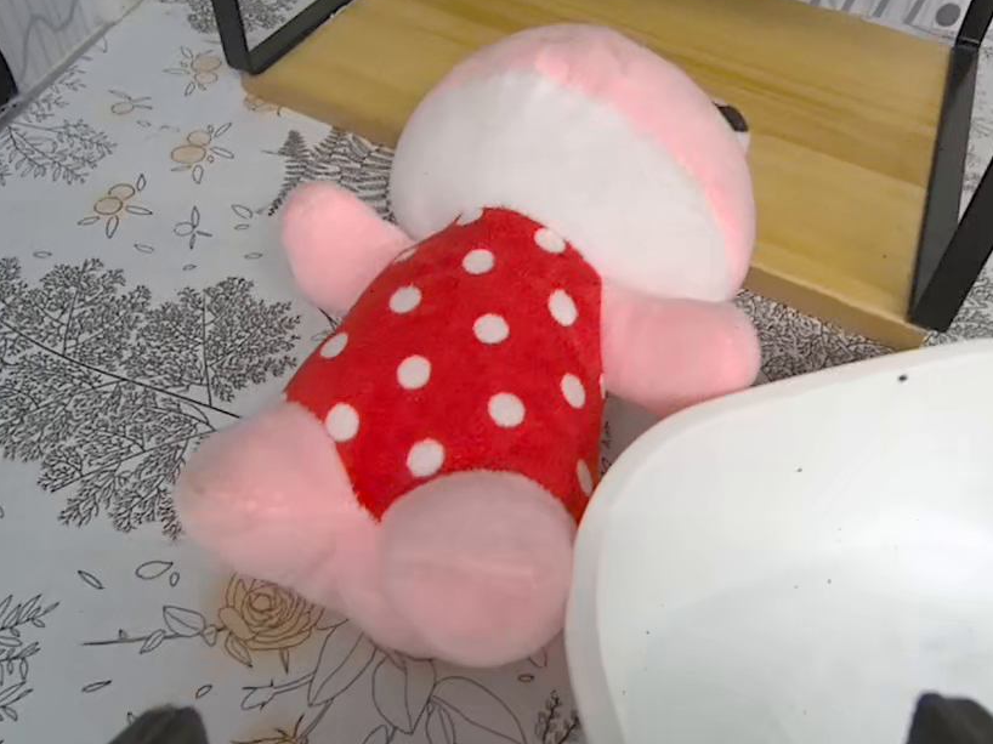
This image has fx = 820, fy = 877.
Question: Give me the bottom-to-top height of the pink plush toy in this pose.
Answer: About 88 mm

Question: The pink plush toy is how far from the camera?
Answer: About 211 mm

